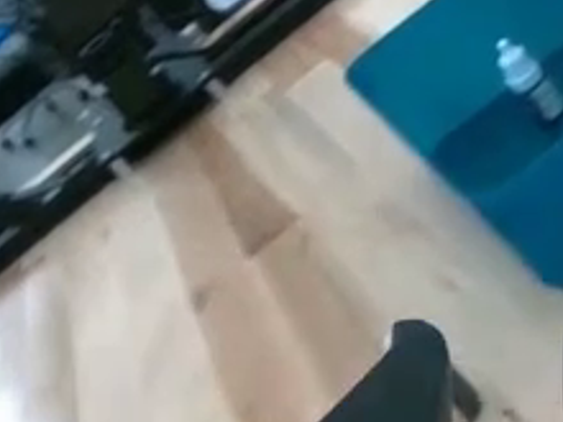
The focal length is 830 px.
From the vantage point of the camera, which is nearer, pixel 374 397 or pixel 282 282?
pixel 374 397

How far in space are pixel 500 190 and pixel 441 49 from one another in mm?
174

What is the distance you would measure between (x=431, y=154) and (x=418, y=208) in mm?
40

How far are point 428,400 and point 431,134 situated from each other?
0.389 meters

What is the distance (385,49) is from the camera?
0.441m

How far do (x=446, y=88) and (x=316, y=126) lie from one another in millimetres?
149

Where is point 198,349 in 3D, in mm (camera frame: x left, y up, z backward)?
(44, -76, -474)

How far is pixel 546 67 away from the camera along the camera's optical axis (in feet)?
1.464

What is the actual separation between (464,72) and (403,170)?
0.065m

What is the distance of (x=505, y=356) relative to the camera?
318mm

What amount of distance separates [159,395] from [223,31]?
442mm

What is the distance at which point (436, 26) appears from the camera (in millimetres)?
441

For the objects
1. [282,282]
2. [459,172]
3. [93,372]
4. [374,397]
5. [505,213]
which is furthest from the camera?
[93,372]

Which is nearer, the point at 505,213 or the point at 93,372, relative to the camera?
the point at 505,213

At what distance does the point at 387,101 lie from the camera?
449 millimetres

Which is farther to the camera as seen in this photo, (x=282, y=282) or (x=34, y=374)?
(x=34, y=374)

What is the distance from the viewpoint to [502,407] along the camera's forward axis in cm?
30.1

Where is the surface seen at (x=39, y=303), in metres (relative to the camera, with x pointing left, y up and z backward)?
(0.178, -0.070, -0.669)

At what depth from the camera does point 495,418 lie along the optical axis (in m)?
0.300

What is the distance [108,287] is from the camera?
24.16 inches

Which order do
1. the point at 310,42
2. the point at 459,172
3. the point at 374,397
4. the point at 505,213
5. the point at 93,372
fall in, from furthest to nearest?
the point at 310,42 > the point at 93,372 > the point at 459,172 > the point at 505,213 > the point at 374,397

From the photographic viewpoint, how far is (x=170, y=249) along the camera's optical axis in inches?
23.42

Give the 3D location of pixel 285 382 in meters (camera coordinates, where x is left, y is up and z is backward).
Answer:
(-0.003, -0.082, -0.401)
